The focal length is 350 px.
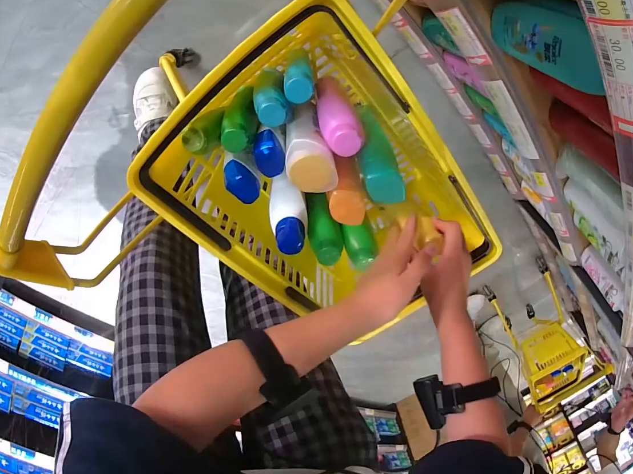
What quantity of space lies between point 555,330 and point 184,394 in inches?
64.09

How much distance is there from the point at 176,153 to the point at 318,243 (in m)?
0.21

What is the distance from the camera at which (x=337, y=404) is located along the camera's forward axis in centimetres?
42.0

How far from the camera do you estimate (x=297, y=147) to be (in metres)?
0.36

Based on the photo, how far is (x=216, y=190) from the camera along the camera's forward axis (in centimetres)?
45.2

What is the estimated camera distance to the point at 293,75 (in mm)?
349

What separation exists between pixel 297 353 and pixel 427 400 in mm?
208

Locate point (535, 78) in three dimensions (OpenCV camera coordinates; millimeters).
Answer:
(291, -229, 382)

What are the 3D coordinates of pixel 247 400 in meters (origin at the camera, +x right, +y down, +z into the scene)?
(-0.060, 0.129, 0.258)

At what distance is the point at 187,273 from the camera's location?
47.8 centimetres

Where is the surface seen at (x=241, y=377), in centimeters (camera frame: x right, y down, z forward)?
(-6.2, 11.0, 26.0)

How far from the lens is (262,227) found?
487 millimetres

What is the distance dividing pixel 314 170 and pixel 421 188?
1.001 feet

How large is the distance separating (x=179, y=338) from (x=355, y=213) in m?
0.26

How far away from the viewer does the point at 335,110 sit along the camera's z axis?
14.43 inches

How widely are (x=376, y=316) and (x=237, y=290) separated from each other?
0.29 meters

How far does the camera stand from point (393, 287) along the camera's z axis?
32.2 cm

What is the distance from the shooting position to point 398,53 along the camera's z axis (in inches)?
28.85
